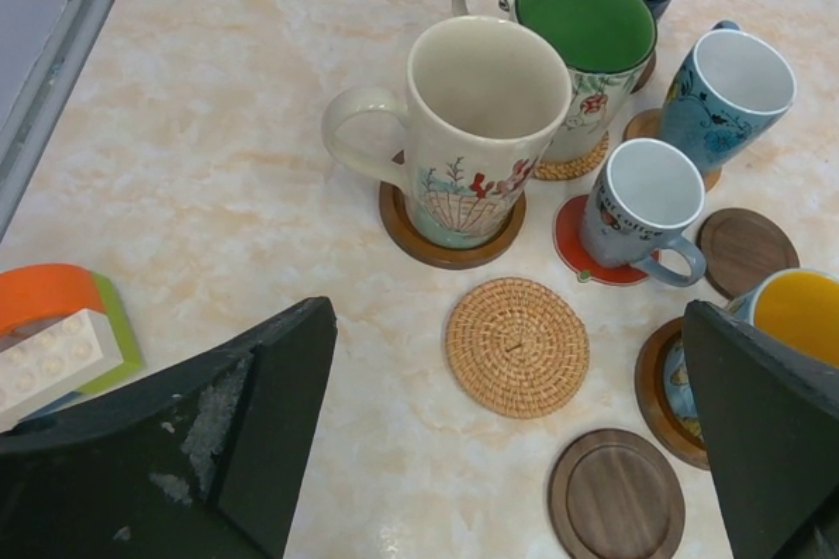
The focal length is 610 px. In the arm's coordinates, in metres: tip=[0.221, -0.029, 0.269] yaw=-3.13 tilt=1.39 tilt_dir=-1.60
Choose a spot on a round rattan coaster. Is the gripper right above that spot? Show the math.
Round rattan coaster: at (517, 342)
Where the gripper would land: (417, 477)
Gap right in the image ≈ 0.060 m
Gap up in the image ≈ 0.088 m
Image right, in the arm's axes = (cos(yaw), sin(yaw)) = (cos(-3.13), sin(-3.13)) = (-1.000, -0.012)
Image up, in the arm's axes = (-sin(yaw), cos(yaw)) = (0.012, -1.000)
Move = gap right * image right + gap up * image up = 0.060 * (-1.000, -0.012) + 0.088 * (0.012, -1.000) = (-0.059, -0.089) m
Target = tip + move = (0.221, -0.029) + (-0.059, -0.089) = (0.162, -0.118) m
Distance to move = sqrt((-0.059)^2 + (-0.089)^2) = 0.107 m
Lined up (within 0.02 m)? 0.107 >= 0.02, so no
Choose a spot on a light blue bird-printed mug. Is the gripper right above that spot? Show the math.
Light blue bird-printed mug: at (745, 69)
Where the gripper would land: (417, 477)
Gap right in the image ≈ 0.223 m
Gap up in the image ≈ 0.290 m
Image right, in the arm's axes = (cos(yaw), sin(yaw)) = (cos(-3.13), sin(-3.13)) = (-1.000, -0.012)
Image up, in the arm's axes = (-sin(yaw), cos(yaw)) = (0.012, -1.000)
Move = gap right * image right + gap up * image up = 0.223 * (-1.000, -0.012) + 0.290 * (0.012, -1.000) = (-0.220, -0.293) m
Target = tip + move = (0.221, -0.029) + (-0.220, -0.293) = (0.001, -0.322) m
Distance to move = sqrt((-0.220)^2 + (-0.293)^2) = 0.366 m
Lined up (within 0.02 m)? 0.366 >= 0.02, so no
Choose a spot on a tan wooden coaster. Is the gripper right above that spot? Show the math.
Tan wooden coaster: at (615, 499)
Where the gripper would land: (417, 477)
Gap right in the image ≈ 0.124 m
Gap up in the image ≈ -0.009 m
Image right, in the arm's axes = (cos(yaw), sin(yaw)) = (cos(-3.13), sin(-3.13)) = (-1.000, -0.012)
Image up, in the arm's axes = (-sin(yaw), cos(yaw)) = (0.012, -1.000)
Move = gap right * image right + gap up * image up = 0.124 * (-1.000, -0.012) + (-0.009) * (0.012, -1.000) = (-0.124, 0.008) m
Target = tip + move = (0.221, -0.029) + (-0.124, 0.008) = (0.097, -0.021) m
Distance to move = sqrt((-0.124)^2 + 0.008^2) = 0.124 m
Lined up (within 0.02 m)? 0.124 >= 0.02, so no
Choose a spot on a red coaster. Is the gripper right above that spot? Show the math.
Red coaster: at (566, 230)
Where the gripper would land: (417, 477)
Gap right in the image ≈ 0.099 m
Gap up in the image ≈ 0.181 m
Image right, in the arm's axes = (cos(yaw), sin(yaw)) = (cos(-3.13), sin(-3.13)) = (-1.000, -0.012)
Image up, in the arm's axes = (-sin(yaw), cos(yaw)) = (0.012, -1.000)
Move = gap right * image right + gap up * image up = 0.099 * (-1.000, -0.012) + 0.181 * (0.012, -1.000) = (-0.097, -0.182) m
Target = tip + move = (0.221, -0.029) + (-0.097, -0.182) = (0.124, -0.211) m
Distance to move = sqrt((-0.097)^2 + (-0.182)^2) = 0.206 m
Lined up (within 0.02 m)? 0.206 >= 0.02, so no
